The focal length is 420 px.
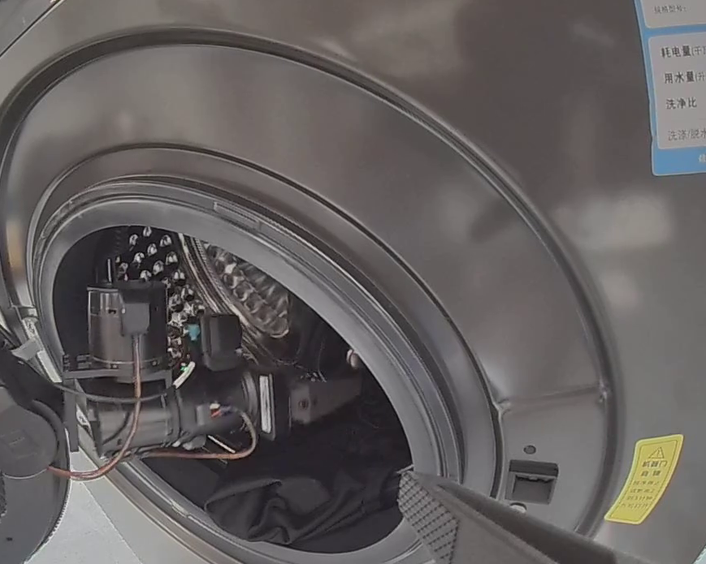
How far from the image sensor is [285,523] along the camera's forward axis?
13.16 inches

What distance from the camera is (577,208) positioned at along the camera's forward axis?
0.404ft

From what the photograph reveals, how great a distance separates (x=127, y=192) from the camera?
179 mm

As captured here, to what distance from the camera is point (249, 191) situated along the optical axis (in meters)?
0.16

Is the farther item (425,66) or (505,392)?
(505,392)

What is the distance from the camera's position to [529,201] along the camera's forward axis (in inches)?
5.02

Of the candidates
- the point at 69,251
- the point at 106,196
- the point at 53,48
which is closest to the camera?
the point at 53,48

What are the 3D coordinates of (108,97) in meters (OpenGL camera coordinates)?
(-0.103, 0.084, -0.154)

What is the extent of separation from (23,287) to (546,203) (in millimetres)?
352

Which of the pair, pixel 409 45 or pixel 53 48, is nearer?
pixel 409 45

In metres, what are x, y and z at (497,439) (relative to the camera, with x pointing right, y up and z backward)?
(0.065, -0.067, -0.185)

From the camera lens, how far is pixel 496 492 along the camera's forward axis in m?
0.20

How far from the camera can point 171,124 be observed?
155mm

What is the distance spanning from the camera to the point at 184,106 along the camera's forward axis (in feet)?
0.49

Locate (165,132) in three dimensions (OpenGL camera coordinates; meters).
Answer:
(-0.076, 0.064, -0.159)

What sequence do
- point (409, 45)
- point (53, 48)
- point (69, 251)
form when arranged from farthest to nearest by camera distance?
point (69, 251)
point (53, 48)
point (409, 45)

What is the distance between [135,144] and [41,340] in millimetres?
243

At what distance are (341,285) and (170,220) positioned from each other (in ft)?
0.27

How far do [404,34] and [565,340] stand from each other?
11.0cm

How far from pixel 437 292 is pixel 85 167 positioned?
7.10 inches

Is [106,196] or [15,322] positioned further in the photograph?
[15,322]

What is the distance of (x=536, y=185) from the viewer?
124 mm

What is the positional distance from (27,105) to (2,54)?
0.103 ft
